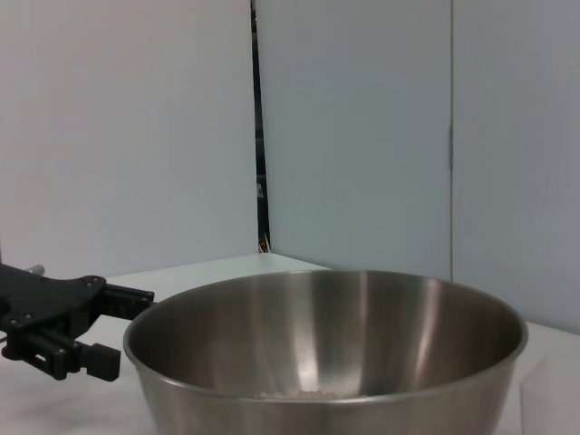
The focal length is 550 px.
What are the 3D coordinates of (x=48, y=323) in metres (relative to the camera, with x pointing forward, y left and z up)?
(0.381, 0.170, -0.072)

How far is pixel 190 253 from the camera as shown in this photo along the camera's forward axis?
926 millimetres

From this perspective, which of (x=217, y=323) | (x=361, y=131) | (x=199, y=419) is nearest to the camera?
(x=199, y=419)

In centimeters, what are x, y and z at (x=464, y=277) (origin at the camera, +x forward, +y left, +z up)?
(63.9, -19.5, -6.8)

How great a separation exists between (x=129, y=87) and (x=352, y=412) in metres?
0.722

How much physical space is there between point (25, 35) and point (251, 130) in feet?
1.193

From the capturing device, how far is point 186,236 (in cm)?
91.7

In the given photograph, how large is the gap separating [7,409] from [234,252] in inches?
20.88

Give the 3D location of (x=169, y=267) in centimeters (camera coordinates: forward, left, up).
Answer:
(91.0, 20.9, -8.1)

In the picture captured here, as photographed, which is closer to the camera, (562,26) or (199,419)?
(199,419)

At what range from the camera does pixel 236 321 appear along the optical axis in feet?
1.381

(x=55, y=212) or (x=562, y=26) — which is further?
(x=55, y=212)

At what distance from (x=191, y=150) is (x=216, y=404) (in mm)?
702

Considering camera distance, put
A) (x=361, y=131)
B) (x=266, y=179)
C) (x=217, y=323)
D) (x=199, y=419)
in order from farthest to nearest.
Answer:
(x=266, y=179) > (x=361, y=131) > (x=217, y=323) > (x=199, y=419)

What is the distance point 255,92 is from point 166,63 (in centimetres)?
15.8

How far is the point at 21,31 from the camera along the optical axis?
0.751 m

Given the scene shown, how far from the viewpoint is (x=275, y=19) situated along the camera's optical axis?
869mm

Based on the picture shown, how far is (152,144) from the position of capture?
2.843 feet

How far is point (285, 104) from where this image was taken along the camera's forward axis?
2.893 feet

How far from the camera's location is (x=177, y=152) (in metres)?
0.889

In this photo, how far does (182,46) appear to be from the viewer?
86.9 cm

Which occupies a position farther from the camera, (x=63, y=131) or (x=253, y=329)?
(x=63, y=131)

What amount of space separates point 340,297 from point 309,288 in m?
0.026
